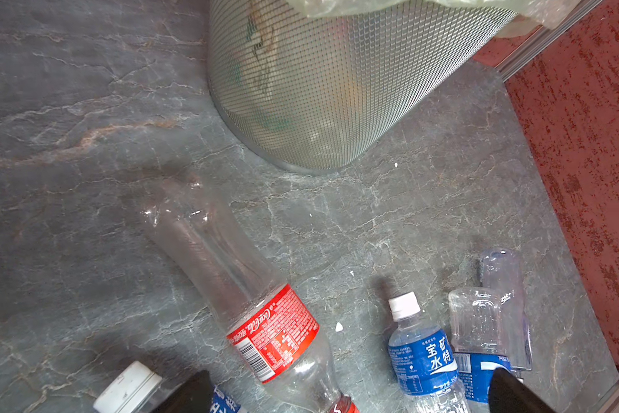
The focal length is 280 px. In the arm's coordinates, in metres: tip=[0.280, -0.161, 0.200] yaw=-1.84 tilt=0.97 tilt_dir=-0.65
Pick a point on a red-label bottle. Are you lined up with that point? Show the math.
Red-label bottle: at (273, 331)
Going straight down, the gripper lands at: (251, 371)
Error right in the picture ≈ 0.008 m
Error up in the picture ≈ 0.026 m
Picture right, in the arm's axes = (cos(yaw), sin(yaw)) = (cos(-1.84), sin(-1.84)) = (-0.266, -0.964)
Picture up, in the arm's axes = (-sin(yaw), cos(yaw)) = (0.964, -0.266)
Move = error right × picture right + error up × picture up = 0.008 × (-0.266, -0.964) + 0.026 × (0.964, -0.266) = (0.023, -0.015) m
New position = tip + move = (0.280, -0.161) + (0.023, -0.015) = (0.303, -0.176) m
Distance to move = √(0.023² + (-0.015)²) = 0.027 m
Lined up (within 0.02 m)? 0.027 ≥ 0.02, so no
